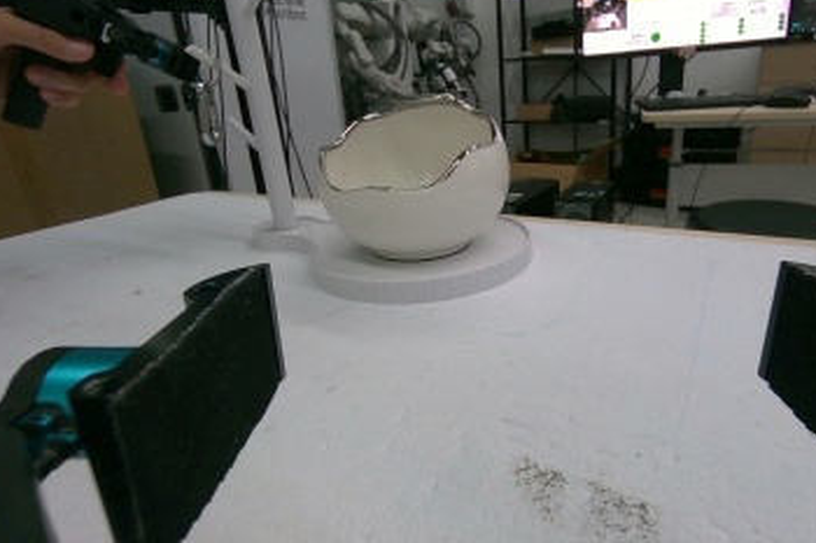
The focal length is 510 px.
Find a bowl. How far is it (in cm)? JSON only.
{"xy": [416, 164], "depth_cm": 40.0}
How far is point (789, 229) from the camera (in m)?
0.958
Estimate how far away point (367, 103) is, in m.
2.916
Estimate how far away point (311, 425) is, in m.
0.213
